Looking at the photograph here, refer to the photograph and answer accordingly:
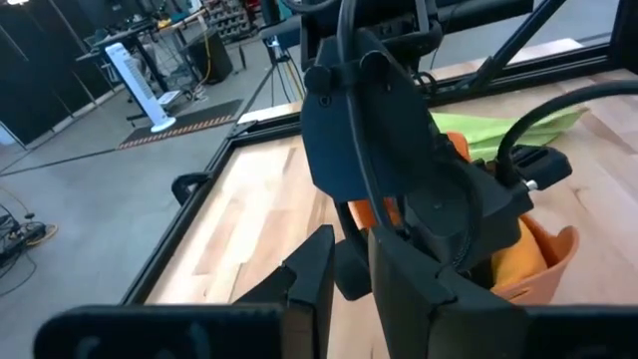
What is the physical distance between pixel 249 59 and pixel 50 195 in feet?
10.232

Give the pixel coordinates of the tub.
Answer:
(558,261)

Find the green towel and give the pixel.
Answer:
(498,130)

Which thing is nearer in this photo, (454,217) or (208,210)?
(454,217)

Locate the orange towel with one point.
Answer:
(518, 253)

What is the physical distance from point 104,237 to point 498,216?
105.75 inches

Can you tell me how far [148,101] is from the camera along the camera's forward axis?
3.512m

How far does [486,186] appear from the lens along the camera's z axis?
17.8cm

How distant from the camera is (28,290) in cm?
204.3

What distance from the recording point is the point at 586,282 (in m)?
0.284

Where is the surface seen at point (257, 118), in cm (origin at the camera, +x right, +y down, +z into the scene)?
(-16.1, -16.2, 81.2)

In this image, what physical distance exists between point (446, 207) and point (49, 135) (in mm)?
6155

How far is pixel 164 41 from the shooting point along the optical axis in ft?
14.197

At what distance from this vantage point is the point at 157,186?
2.632 m

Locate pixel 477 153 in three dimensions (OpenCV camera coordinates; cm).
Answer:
(21.8, -4.1, 45.1)

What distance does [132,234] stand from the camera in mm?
2191

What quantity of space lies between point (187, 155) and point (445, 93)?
2.737 m

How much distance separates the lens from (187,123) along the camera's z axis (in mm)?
3577

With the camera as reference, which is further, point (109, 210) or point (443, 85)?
point (109, 210)

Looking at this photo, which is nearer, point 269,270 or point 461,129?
point 269,270
